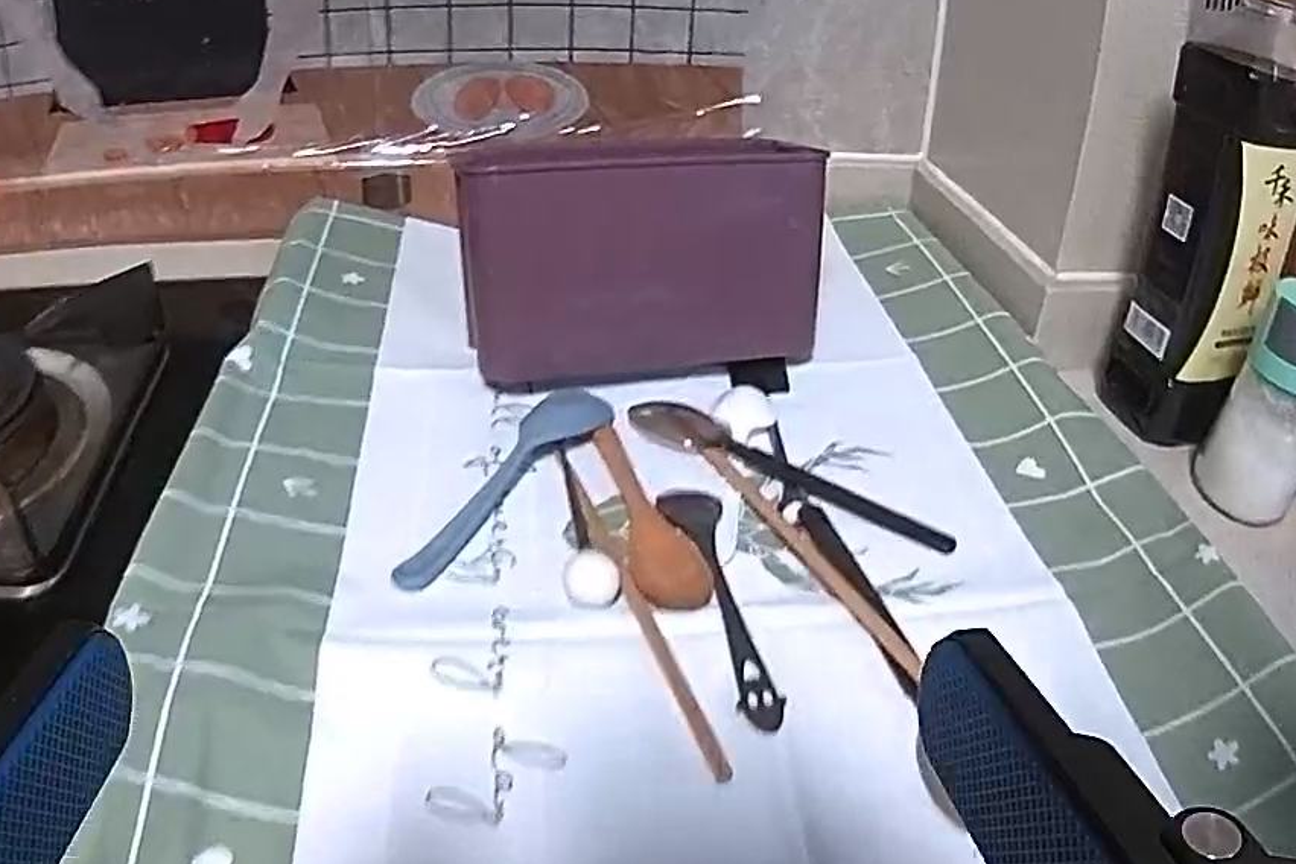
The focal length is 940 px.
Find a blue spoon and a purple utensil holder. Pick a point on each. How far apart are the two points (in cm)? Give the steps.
Blue spoon: at (572, 412), depth ≈ 44.2 cm
Purple utensil holder: at (613, 262), depth ≈ 44.2 cm
Difference across the image ≈ 7.4 cm
Depth difference = 44.2 − 44.2 = 0.0 cm
Straight-line distance = √(difference across the image² + depth difference²) = √(7.4² + 0.0²) = 7.4 cm
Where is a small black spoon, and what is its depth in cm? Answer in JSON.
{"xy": [689, 508], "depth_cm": 39.5}
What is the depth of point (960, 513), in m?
0.387
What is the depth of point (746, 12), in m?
0.590
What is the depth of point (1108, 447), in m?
0.400
